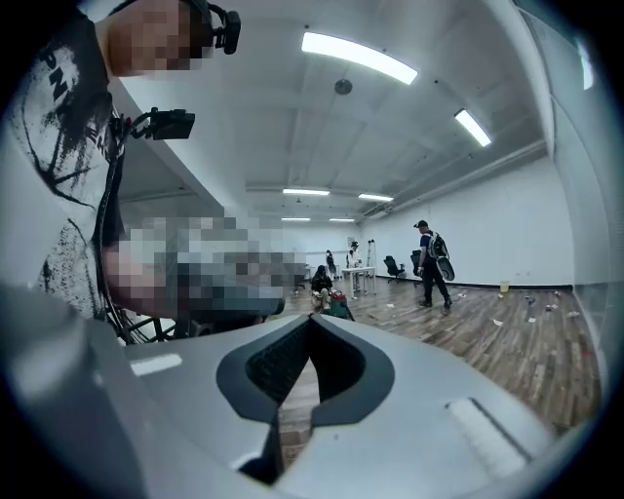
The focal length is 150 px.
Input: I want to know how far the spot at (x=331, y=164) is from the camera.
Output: 3.77 metres
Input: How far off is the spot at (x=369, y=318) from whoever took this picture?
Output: 2.30 metres
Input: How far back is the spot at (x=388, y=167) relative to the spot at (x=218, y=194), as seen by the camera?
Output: 1.46 metres
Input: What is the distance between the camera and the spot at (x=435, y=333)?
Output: 1.39 metres
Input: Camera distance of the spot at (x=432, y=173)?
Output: 2.97 metres
